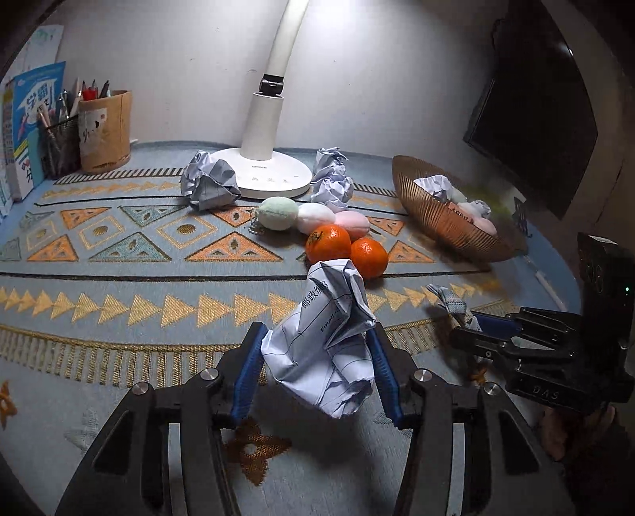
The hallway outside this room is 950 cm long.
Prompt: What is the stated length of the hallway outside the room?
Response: 950 cm

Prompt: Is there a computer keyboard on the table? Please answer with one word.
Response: No

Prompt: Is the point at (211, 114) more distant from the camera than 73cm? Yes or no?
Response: no

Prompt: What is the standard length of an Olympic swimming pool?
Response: An Olympic swimming pool is 50 metres long.

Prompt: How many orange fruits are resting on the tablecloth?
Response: There are two orange fruits on the tablecloth.

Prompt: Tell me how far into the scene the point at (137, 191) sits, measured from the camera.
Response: 23.5cm

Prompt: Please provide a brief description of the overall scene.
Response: A black gripper with blue pads holds a crumpled piece of paper above a table covered with a blue-grey patterned cloth. On the table are a white lamp, pen holders, oranges, pastel-coloured oval objects, more crumpled paper and a woven basket. A second black gripper is visible on the right, and a pale wall stands behind the table.

